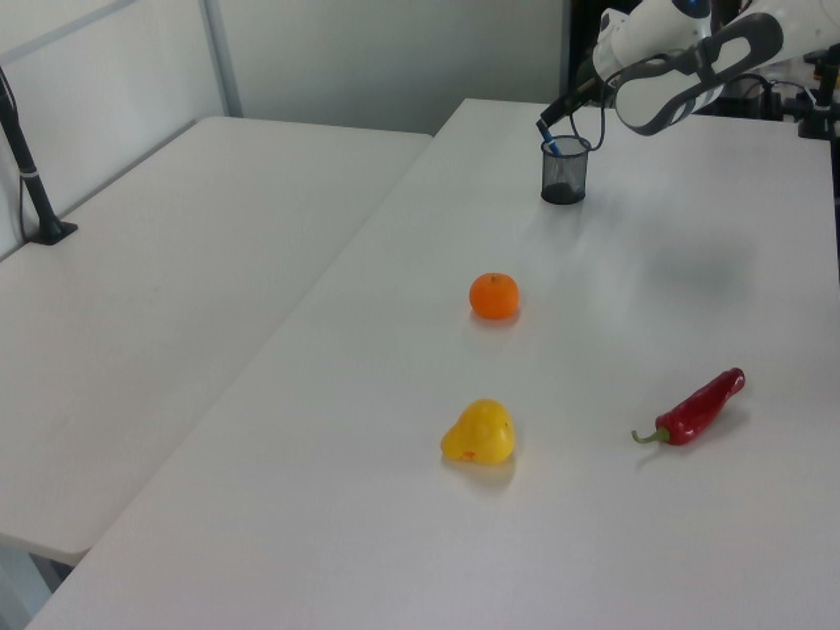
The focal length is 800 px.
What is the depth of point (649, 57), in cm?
118.9
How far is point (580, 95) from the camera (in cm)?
131.6
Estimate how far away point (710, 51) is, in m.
1.029
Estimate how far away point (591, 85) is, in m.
1.291
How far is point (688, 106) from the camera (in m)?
1.140
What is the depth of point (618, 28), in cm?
121.6
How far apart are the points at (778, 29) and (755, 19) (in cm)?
3.1
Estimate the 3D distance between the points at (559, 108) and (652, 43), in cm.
19.9
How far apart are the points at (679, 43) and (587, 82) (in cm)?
17.5
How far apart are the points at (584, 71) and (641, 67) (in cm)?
18.0
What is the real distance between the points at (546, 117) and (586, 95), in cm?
7.6
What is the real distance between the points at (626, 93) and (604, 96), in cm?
17.8
